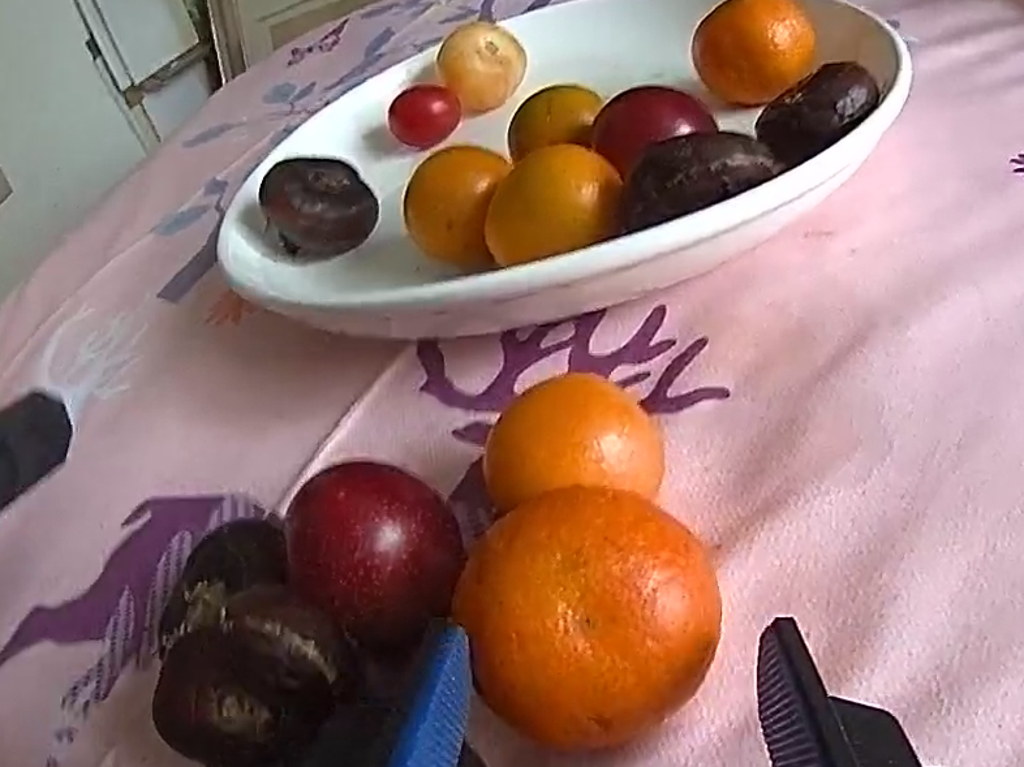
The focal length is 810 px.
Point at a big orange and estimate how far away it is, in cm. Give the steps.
Pixel: (585, 604)
Endpoints: (550, 491), (631, 739)
Size in the image = √((631 − 550)² + (739 − 491)²) = 261 px
Physical size ≈ 4.3 cm
Distance = focal length × physical size / size in the image = 810 × 4.3 / 261 = 13.3 cm
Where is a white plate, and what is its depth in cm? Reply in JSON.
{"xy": [622, 39], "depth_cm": 34.8}
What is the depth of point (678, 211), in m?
0.19
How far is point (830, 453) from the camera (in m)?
0.17
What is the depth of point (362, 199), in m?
0.27
